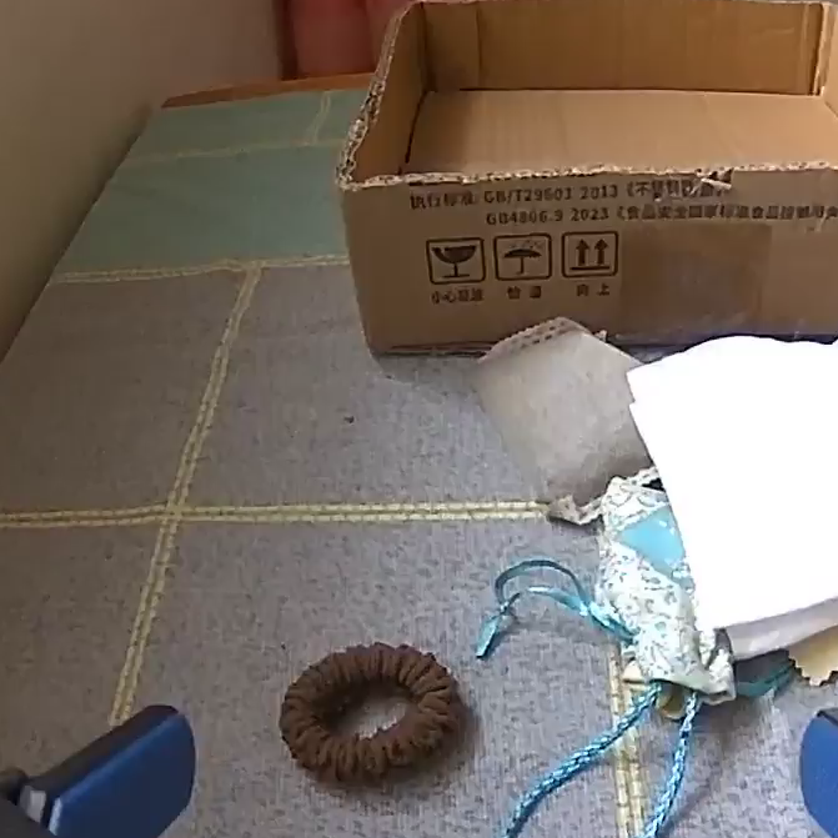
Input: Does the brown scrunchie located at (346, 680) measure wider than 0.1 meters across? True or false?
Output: False
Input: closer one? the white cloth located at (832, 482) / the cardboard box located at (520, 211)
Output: Going with the white cloth.
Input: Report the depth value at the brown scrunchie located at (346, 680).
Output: 24.6 centimeters, roughly.
